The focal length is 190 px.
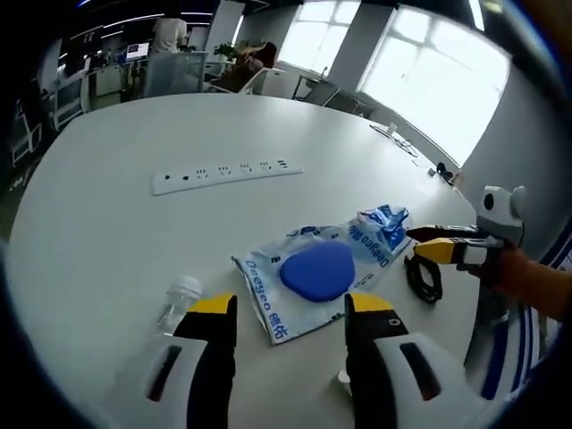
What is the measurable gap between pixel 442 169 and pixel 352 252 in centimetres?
149.3

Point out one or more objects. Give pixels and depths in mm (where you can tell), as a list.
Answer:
- tabletop (107, 232)
- blue lid (315, 273): 226 mm
- clear plastic bottle (175, 299)
- white power strip (223, 172): 316 mm

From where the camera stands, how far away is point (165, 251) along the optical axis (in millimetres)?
189

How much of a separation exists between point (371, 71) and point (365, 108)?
0.700 m

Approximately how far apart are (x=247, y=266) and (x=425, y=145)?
239.6 cm

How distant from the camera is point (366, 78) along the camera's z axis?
6.680 ft

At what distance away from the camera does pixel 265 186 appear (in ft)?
1.069

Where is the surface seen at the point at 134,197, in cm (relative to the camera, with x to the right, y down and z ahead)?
(-24.0, -2.3, 21.5)

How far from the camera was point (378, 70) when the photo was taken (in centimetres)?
184.7

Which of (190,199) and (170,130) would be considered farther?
(170,130)

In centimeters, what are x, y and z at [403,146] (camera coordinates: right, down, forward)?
(82.7, -49.3, 114.4)

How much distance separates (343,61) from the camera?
2116 mm

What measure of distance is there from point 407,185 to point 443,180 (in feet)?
2.711

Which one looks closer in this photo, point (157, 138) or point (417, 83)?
point (157, 138)

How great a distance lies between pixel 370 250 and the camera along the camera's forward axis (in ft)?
0.882

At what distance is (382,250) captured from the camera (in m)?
0.262

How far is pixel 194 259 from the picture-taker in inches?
7.77
